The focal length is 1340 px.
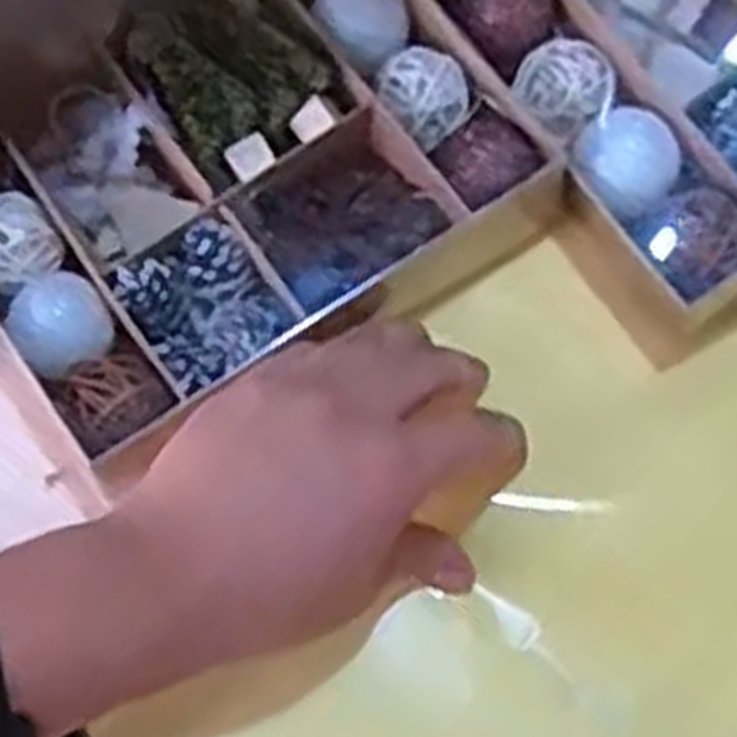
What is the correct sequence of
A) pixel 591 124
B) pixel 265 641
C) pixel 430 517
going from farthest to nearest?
pixel 591 124, pixel 430 517, pixel 265 641

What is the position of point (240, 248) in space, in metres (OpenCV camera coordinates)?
(-0.047, -0.043, 0.491)

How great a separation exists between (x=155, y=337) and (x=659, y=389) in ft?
0.624

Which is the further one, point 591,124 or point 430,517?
point 591,124

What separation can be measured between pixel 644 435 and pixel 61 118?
256mm

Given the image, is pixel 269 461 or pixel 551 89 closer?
pixel 269 461

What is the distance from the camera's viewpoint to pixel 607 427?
516 millimetres

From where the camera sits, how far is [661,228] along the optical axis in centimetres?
49.8

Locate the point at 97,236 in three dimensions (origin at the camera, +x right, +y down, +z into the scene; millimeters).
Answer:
(-105, -51, 522)

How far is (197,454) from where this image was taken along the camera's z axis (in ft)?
1.390

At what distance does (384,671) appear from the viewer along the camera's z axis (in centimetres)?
48.1

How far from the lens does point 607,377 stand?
518 mm

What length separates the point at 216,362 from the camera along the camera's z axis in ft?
1.563

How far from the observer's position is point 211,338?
482 mm

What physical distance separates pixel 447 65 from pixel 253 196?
86 millimetres

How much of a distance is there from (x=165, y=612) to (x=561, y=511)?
182mm

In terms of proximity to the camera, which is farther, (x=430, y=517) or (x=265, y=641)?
(x=430, y=517)

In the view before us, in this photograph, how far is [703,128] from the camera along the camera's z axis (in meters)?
0.503

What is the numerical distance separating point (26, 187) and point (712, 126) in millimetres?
251

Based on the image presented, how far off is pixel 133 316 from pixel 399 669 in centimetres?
16.1

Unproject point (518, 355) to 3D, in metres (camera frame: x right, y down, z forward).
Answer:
(0.057, -0.004, 0.517)

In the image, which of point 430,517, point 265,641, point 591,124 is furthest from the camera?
point 591,124

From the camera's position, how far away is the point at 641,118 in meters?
0.510
